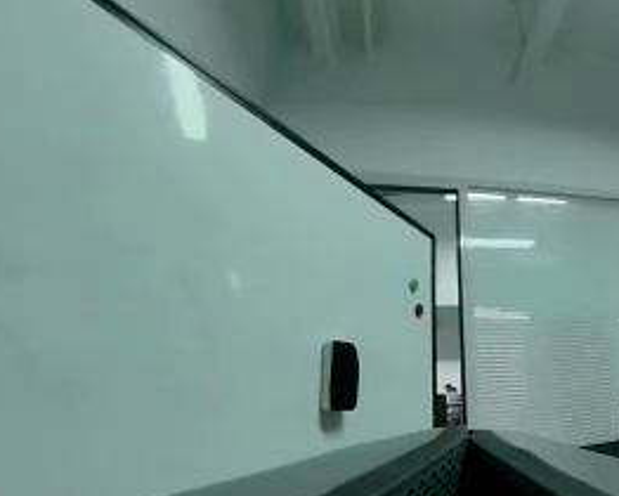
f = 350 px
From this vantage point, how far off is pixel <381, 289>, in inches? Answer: Around 28.6in.
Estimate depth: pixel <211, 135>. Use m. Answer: Around 0.532m.
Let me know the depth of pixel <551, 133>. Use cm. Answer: Around 179.6cm.
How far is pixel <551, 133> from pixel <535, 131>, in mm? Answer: Around 112mm.
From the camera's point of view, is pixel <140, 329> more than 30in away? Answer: No.
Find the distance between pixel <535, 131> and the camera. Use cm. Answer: Around 183.1cm.
